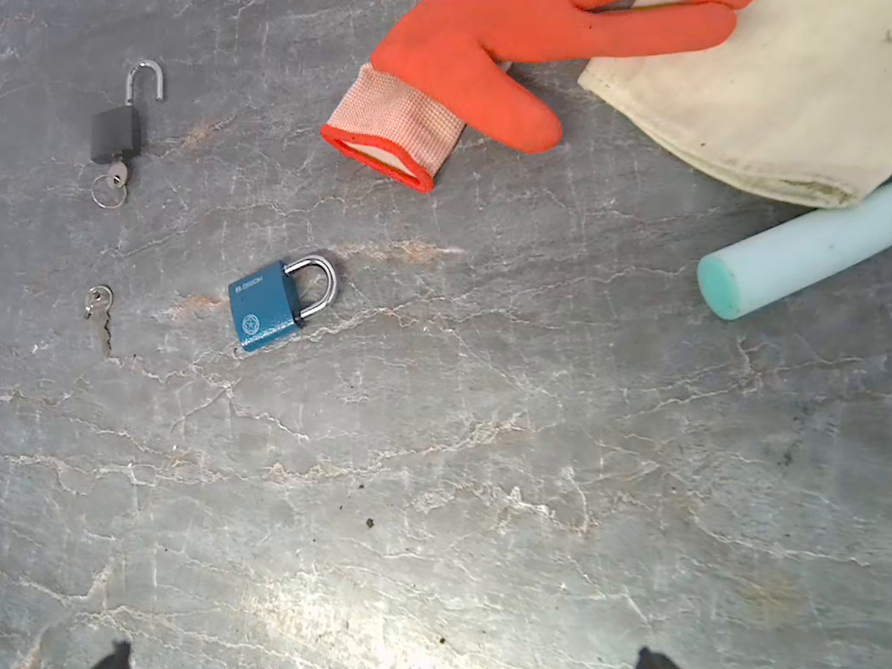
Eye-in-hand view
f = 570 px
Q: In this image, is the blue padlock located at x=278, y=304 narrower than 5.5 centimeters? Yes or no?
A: yes
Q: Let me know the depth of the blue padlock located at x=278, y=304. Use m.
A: approx. 0.30 meters
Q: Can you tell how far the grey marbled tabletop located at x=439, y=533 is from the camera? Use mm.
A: approx. 273 millimeters
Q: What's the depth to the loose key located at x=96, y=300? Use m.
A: approx. 0.37 meters
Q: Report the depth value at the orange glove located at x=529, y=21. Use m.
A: approx. 0.26 meters
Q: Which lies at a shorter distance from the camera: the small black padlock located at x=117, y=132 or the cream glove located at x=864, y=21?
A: the cream glove
